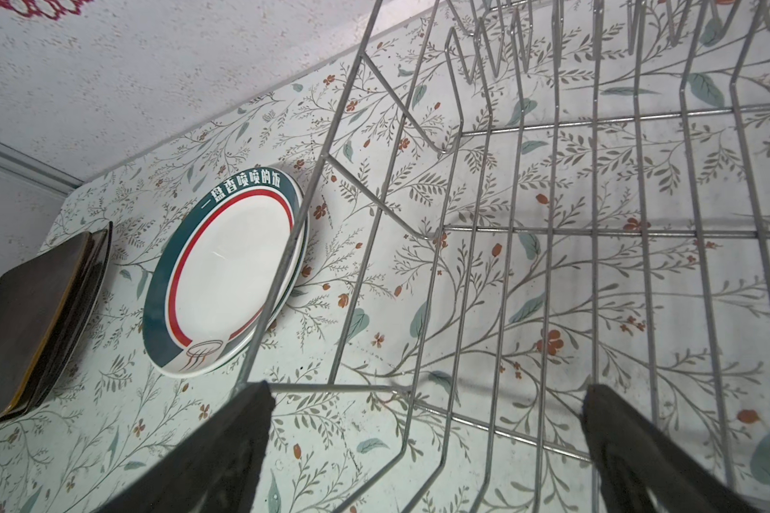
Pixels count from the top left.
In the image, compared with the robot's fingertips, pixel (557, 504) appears lower.
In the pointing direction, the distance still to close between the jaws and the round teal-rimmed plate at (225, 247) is 26 cm.
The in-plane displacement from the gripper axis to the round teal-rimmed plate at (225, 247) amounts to 23 cm to the left and 11 cm down.
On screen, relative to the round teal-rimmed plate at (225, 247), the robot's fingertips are lower.
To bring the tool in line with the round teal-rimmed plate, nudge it left.
